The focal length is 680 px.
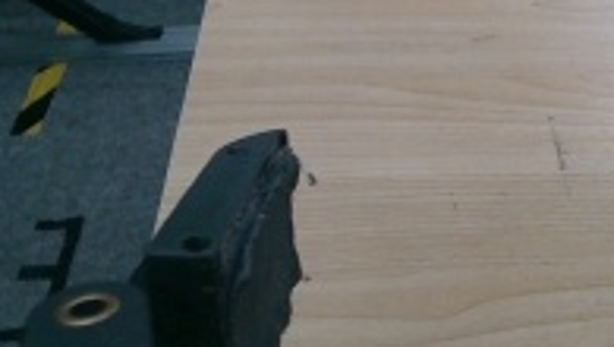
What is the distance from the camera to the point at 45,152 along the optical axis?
1156 mm

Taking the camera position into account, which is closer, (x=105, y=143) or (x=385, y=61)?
(x=385, y=61)

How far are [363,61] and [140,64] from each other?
104.9 cm

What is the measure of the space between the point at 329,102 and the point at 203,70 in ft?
0.198

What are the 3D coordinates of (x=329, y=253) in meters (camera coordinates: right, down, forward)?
(0.008, 0.027, 0.233)

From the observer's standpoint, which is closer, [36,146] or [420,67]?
[420,67]

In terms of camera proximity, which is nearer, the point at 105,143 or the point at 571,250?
the point at 571,250

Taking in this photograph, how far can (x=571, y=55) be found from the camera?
11.45 inches

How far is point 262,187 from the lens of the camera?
87mm

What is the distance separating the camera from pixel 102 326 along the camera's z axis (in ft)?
0.219

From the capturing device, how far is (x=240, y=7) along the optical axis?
0.335m

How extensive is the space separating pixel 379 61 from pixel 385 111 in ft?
0.108

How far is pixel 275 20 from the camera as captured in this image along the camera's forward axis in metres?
0.326

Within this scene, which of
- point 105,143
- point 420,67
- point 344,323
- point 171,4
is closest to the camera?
point 344,323

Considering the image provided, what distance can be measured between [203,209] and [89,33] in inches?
51.26

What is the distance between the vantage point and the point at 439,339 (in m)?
0.208

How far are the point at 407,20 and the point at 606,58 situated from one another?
0.093 metres

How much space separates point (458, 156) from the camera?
25.7cm

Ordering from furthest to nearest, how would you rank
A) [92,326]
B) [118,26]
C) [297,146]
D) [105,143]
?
[118,26] > [105,143] > [297,146] > [92,326]

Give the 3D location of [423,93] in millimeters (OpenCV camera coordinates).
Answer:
(49, -34, 283)

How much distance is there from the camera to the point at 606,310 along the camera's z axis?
8.16 inches

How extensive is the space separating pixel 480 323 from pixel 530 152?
0.255 feet

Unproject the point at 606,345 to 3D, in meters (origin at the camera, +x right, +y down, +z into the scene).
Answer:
(0.091, 0.052, 0.200)
